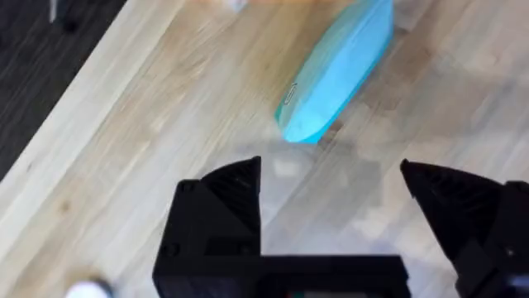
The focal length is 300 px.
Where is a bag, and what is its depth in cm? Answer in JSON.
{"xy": [339, 70], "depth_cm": 37.4}
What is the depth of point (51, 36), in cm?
150.1
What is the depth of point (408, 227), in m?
0.43
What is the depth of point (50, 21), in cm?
141.2
